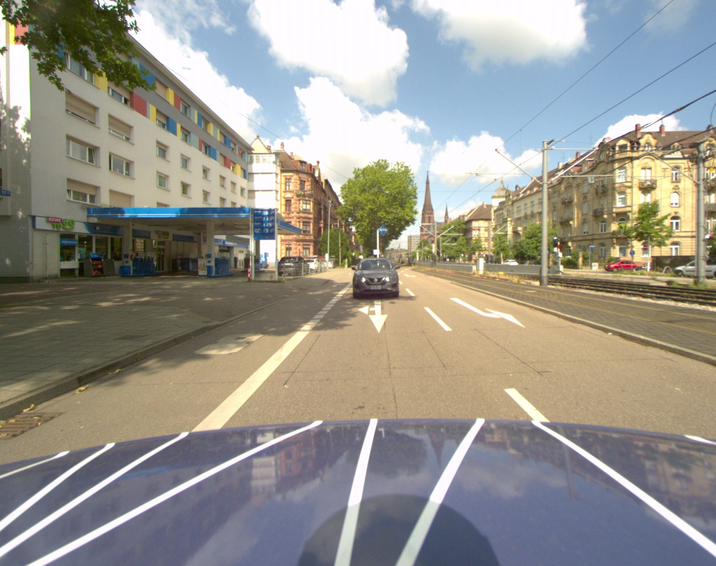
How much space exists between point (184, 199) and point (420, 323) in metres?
33.2

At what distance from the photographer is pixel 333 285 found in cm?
1984

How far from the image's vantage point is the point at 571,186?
54.8 meters

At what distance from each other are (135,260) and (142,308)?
1885 cm

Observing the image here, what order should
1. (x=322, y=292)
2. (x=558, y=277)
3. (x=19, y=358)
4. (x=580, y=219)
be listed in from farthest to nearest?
(x=580, y=219)
(x=558, y=277)
(x=322, y=292)
(x=19, y=358)

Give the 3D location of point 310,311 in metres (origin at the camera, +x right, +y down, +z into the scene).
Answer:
(-1.57, 0.92, 10.77)

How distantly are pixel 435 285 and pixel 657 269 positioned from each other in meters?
30.7

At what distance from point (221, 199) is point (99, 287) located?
2568 cm

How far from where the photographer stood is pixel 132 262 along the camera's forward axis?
25.8 metres

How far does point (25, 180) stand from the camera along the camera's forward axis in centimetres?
1869

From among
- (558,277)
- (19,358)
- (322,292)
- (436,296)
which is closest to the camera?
(19,358)

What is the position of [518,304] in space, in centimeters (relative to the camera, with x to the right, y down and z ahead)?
(510, 66, 975)

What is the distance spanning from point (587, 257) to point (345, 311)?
48.5 m

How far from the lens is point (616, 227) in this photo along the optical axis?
44465 mm

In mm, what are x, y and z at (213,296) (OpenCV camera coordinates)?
(-5992, 524, 13577)

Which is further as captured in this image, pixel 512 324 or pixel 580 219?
pixel 580 219

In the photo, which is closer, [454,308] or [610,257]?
[454,308]

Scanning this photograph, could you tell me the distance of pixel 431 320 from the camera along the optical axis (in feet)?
27.2

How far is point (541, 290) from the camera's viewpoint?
47.0 ft

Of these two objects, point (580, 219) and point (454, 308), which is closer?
point (454, 308)

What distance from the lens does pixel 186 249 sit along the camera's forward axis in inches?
1338

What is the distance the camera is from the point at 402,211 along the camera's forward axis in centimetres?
5424

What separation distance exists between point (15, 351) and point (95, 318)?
3.03 metres
